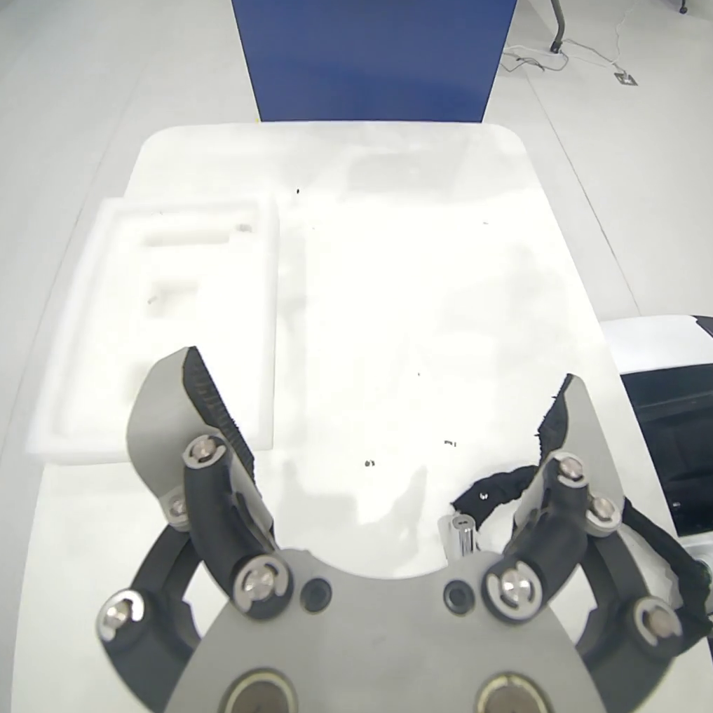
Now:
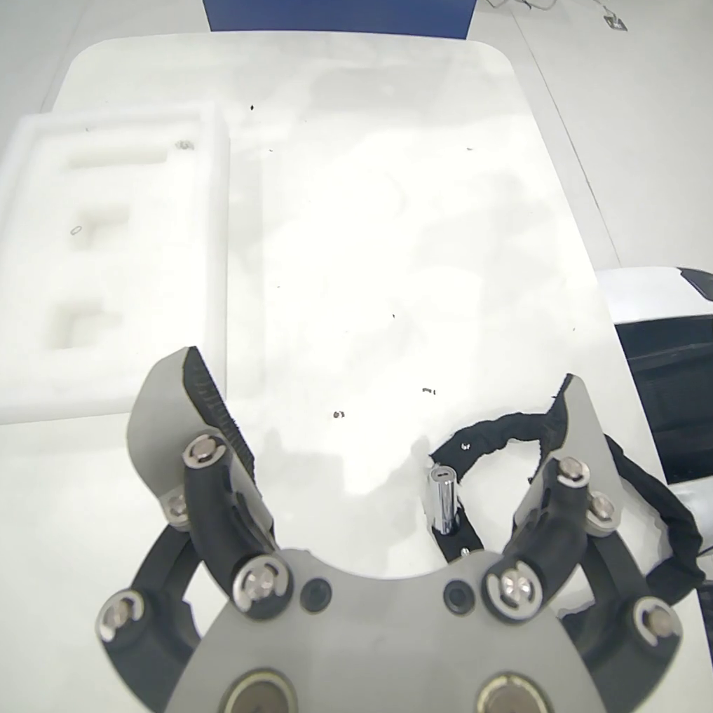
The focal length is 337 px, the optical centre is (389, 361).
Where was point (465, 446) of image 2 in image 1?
[483, 496]
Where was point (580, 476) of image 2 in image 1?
on the gripper
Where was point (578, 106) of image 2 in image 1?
[590, 159]
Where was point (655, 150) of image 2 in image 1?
[668, 198]
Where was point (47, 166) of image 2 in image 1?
[127, 243]
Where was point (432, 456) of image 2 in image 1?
[453, 504]
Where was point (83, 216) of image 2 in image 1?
[158, 288]
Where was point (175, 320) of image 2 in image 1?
[235, 379]
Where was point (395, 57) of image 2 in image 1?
[420, 143]
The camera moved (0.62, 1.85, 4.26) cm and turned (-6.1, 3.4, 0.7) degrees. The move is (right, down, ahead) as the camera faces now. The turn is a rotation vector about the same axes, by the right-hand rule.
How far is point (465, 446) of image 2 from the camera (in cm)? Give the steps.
Same point in image 1: (483, 496)
Lens distortion: small
Corrected for the turn = (483, 496) rotated by (6.1, -3.4, -0.7) degrees = (460, 453)
Parallax in y = 453 − 446 = 7 px, too small to triangulate
Depth by eye ≈ 26.8 cm
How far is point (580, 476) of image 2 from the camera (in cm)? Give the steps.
Same point in image 1: it moves with the camera, so can't triangulate
Depth by eye ≈ 8.3 cm
